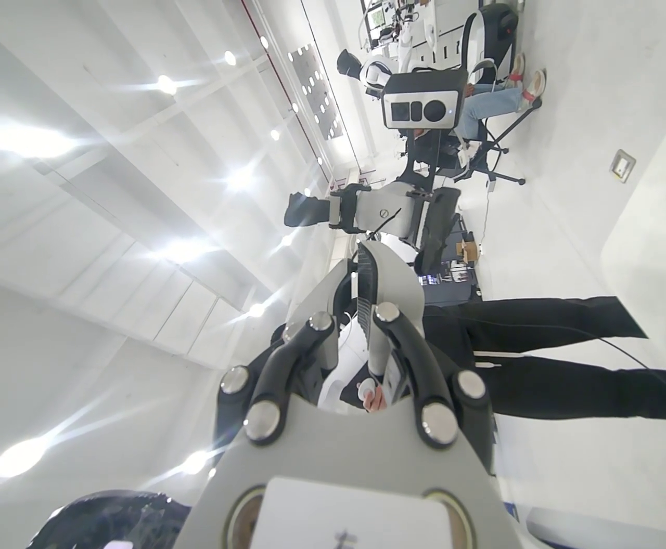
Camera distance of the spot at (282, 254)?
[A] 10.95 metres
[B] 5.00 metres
[B]
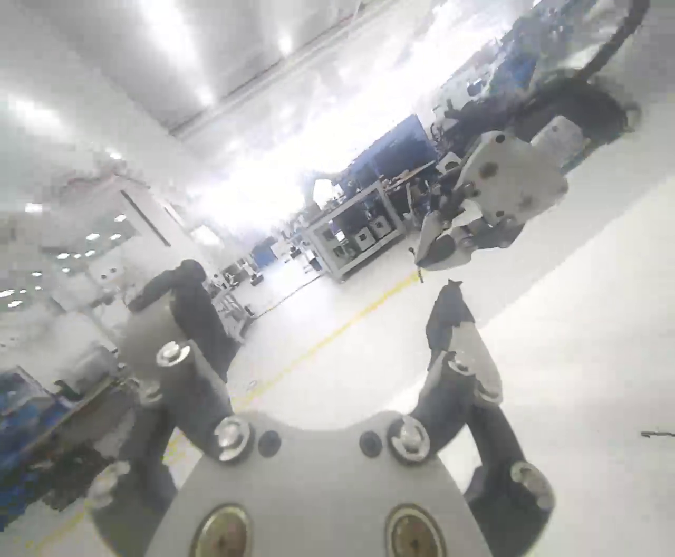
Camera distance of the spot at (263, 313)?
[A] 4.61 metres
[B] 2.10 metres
[A]
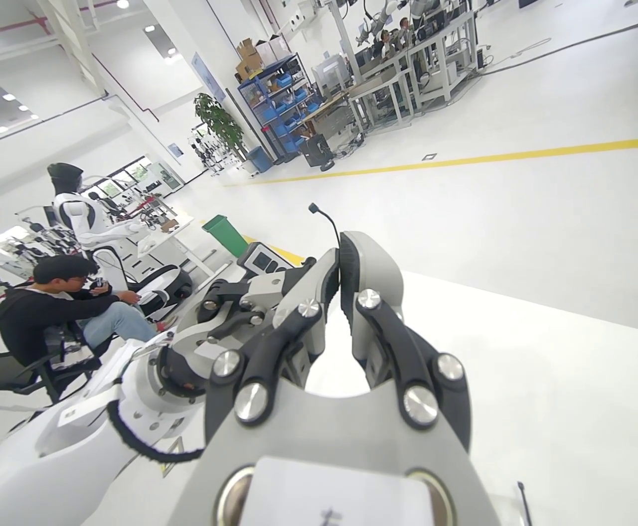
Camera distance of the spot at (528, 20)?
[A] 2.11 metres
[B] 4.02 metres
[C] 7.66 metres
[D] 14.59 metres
[B]
